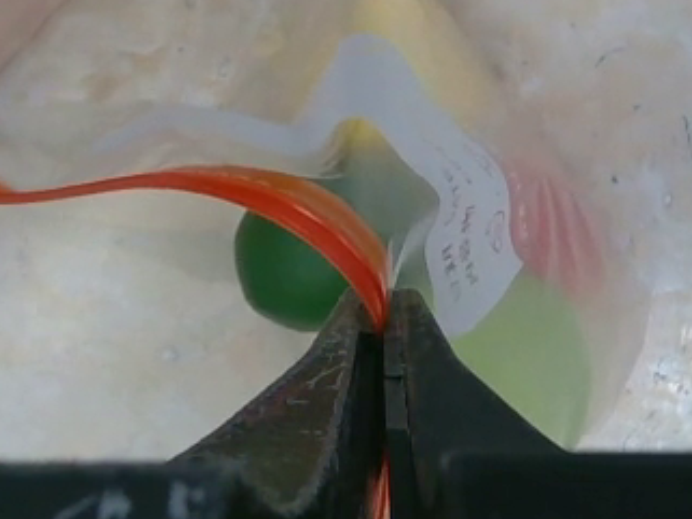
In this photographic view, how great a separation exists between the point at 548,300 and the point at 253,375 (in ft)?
0.488

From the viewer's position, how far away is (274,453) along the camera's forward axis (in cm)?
8.0

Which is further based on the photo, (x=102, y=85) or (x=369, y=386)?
(x=102, y=85)

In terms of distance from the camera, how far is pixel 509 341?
1.256ft

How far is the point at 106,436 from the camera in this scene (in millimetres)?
443

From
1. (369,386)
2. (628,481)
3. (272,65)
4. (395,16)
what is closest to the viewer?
(628,481)

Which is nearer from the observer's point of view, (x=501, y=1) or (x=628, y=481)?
(x=628, y=481)

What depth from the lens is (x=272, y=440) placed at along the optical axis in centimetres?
8.4

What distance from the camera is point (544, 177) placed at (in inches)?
15.18

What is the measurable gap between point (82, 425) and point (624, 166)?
0.297 meters

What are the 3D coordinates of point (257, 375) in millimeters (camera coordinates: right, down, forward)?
(-43, 56, 426)

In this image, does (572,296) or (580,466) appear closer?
(580,466)

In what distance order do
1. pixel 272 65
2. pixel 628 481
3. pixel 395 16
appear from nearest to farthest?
pixel 628 481 < pixel 395 16 < pixel 272 65

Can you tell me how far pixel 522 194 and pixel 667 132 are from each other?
0.075 meters

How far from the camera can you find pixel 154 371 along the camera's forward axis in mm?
435

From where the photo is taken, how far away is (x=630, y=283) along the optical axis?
0.389 metres

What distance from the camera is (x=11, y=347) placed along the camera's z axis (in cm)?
44.9

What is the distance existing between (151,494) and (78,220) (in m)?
0.423

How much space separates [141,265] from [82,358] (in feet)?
0.185

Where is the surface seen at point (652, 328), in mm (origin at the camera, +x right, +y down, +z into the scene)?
(143, 32, 389)

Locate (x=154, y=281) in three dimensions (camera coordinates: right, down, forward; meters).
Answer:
(-0.095, 0.010, 0.432)

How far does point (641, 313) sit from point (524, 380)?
2.48 inches

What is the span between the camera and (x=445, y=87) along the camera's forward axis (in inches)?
15.00
